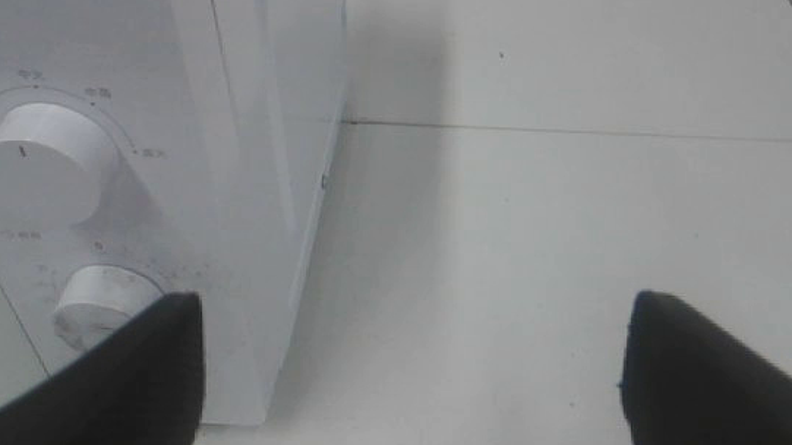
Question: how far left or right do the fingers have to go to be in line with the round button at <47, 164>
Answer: left 108 mm

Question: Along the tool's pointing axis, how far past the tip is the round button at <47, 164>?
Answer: 106 mm

